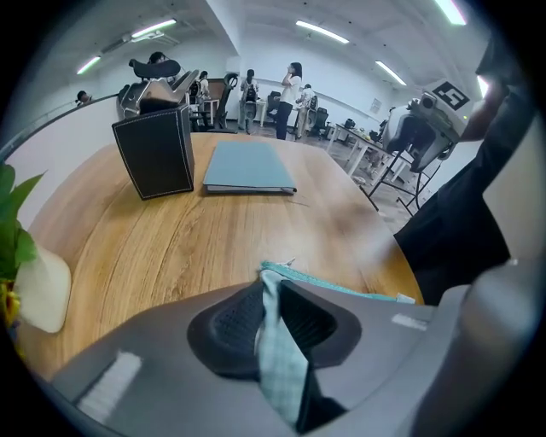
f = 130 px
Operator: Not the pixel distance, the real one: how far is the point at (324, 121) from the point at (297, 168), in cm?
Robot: Around 462.7 cm.
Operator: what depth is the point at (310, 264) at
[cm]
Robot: It's about 14.4 cm away.
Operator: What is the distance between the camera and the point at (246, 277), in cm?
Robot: The depth is 12.1 cm.
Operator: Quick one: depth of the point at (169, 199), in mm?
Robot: About 163 mm from the camera.
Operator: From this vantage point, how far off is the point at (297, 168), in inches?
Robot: Roughly 11.7 in from the viewpoint.
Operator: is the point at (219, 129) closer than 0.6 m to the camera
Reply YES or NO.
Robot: NO
